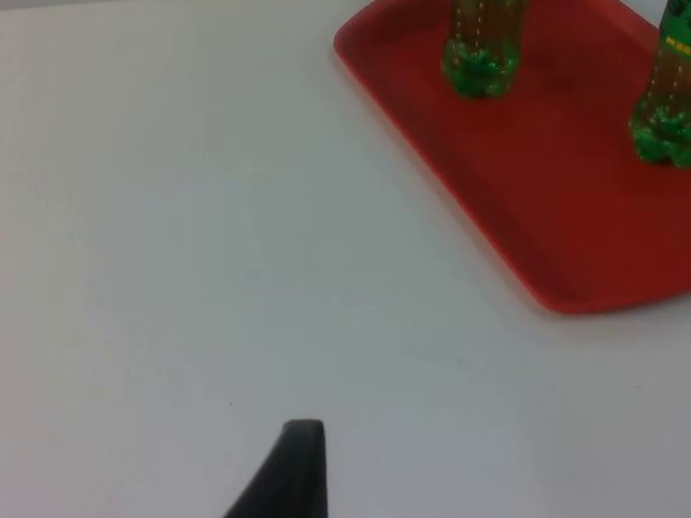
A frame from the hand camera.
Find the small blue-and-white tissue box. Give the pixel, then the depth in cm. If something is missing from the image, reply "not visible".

not visible

Which is closer: pixel (368, 456), the tray seen at (561, 226)? Reply in plain English. If something is missing from the image, reply "not visible".

Should be pixel (368, 456).

In the actual world, pixel (122, 241) is how far from pixel (320, 313)? Give it in cm. Reply in plain English.

15.4 cm

